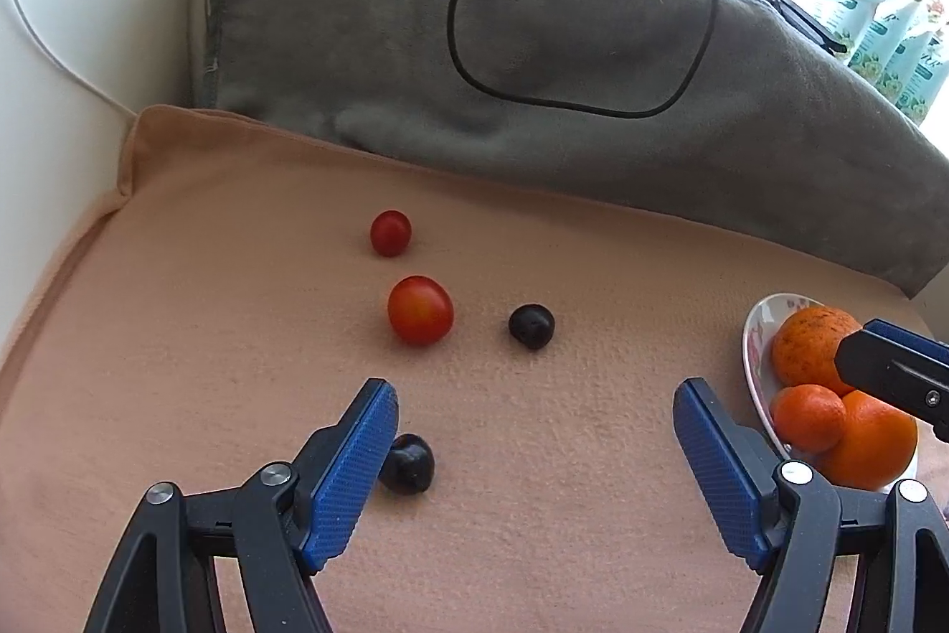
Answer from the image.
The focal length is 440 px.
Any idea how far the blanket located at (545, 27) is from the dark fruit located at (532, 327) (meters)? around 0.172m
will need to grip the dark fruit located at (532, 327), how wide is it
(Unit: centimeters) around 2.4cm
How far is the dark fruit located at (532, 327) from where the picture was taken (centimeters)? around 22.4cm
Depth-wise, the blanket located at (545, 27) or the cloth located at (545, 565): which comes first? the cloth
